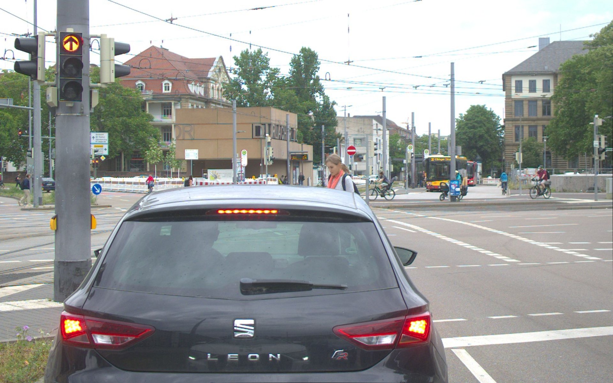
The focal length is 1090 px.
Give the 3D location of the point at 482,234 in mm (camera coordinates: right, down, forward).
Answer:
(4620, 1213, 28337)

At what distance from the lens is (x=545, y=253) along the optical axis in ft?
74.5

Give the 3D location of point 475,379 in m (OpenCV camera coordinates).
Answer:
(1.30, 1.44, 8.30)

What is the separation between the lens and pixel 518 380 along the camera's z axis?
8306mm

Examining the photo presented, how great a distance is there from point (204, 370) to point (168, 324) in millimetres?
222

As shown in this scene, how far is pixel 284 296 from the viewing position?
4303 millimetres

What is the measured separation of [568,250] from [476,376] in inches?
624

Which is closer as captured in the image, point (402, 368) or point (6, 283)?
point (402, 368)

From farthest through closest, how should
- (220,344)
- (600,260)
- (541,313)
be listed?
(600,260) > (541,313) > (220,344)

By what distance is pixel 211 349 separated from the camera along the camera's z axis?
4.10 meters

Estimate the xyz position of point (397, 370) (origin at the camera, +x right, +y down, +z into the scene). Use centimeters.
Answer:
(38, 73, 439)

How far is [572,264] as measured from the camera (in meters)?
20.3

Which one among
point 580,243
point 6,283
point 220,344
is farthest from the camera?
point 580,243

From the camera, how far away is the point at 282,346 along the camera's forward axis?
4.22 m

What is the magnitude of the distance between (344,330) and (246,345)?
1.26ft

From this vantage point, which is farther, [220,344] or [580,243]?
[580,243]

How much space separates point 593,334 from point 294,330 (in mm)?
7289

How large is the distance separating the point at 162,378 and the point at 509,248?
20247 mm

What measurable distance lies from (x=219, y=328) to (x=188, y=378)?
0.83ft

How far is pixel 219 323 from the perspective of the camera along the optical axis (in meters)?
4.26

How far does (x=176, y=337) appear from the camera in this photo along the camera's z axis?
4.21 meters

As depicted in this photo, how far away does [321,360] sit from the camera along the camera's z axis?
4.13 meters

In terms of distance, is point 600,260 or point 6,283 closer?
point 6,283
